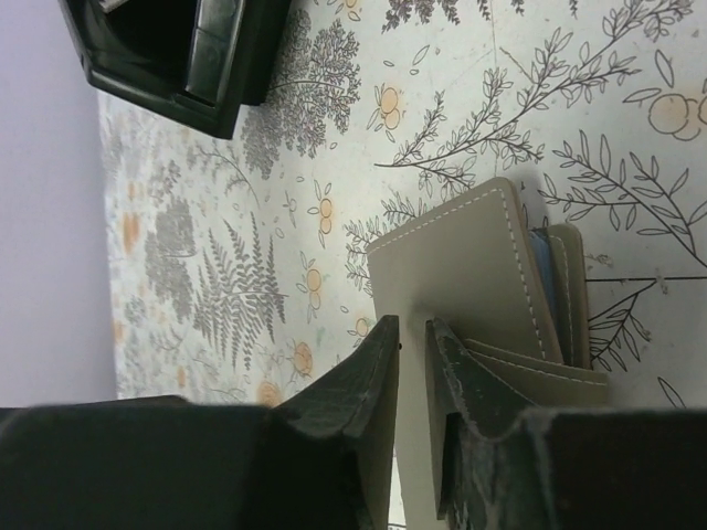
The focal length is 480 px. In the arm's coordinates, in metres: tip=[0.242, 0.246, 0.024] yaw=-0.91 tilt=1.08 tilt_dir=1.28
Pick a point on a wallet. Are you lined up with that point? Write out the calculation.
Wallet: at (484, 275)
Spot straight below the gripper: (459, 320)
Error right in the image ≈ 0.021 m
Error up in the image ≈ 0.018 m
Image right, in the arm's axes = (cos(yaw), sin(yaw)) = (cos(-0.91), sin(-0.91)) = (0.614, -0.790)
Image up, in the arm's axes = (-sin(yaw), cos(yaw)) = (0.790, 0.614)
Move = error right × image right + error up × image up = 0.021 × (0.614, -0.790) + 0.018 × (0.790, 0.614) = (0.027, -0.006) m
Goal = tip + move = (0.242, 0.246) + (0.027, -0.006) = (0.269, 0.240) m
Distance to move = √(0.027² + (-0.006)²) = 0.028 m
Lined up (within 0.02 m)? 0.028 ≥ 0.02, so no
